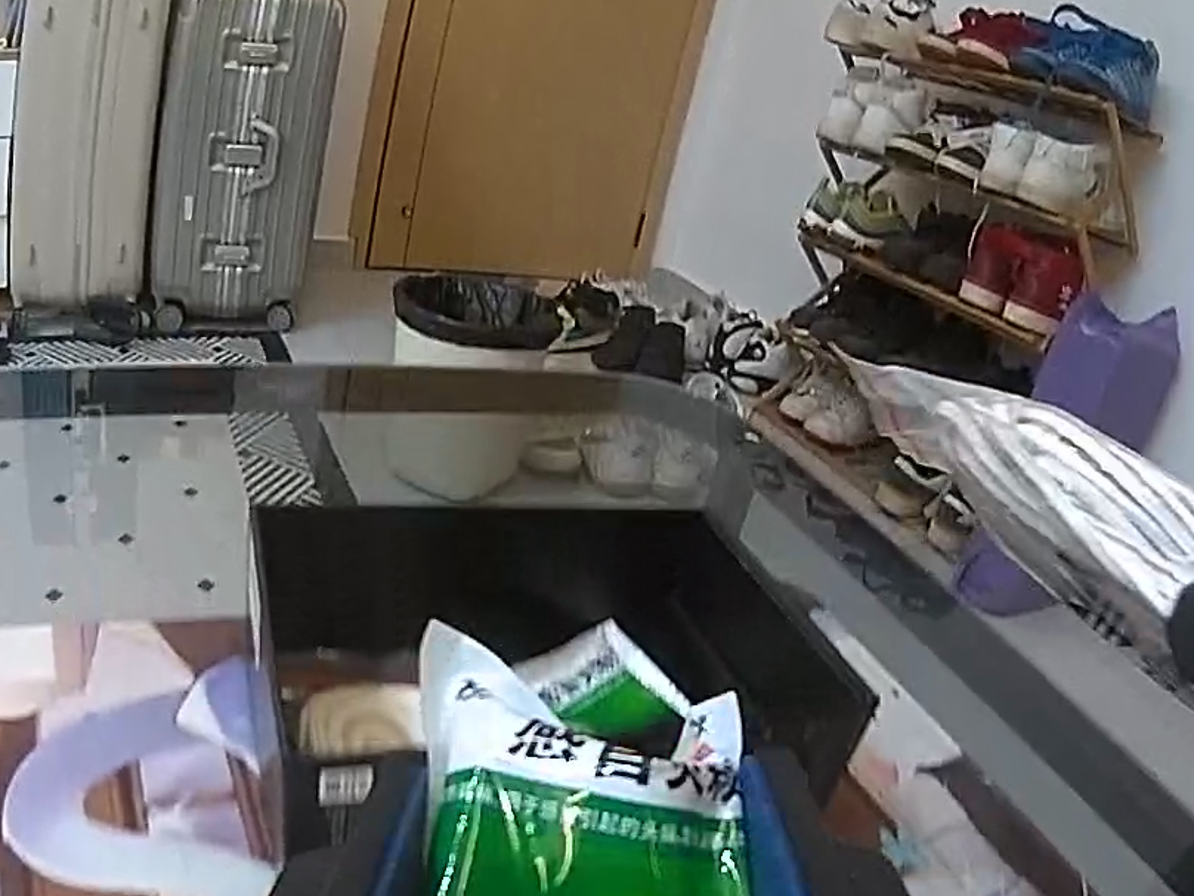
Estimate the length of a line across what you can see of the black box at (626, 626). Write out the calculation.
True size ≈ 18.9 cm
Edges: (256, 539), (862, 682)
Apparent size = √((862 − 256)² + (682 − 539)²) = 623 px
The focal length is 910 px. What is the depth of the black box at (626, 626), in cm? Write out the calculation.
Distance from the camera = focal length × true size ÷ apparent size = 910 × 18.9 ÷ 623 = 27.6 cm
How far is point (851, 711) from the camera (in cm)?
24.6
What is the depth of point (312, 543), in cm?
27.4
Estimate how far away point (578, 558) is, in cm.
31.8
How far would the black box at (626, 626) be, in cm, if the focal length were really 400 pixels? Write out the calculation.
Distance from the camera = focal length × true size ÷ apparent size = 400 × 18.9 ÷ 623 = 12.1 cm
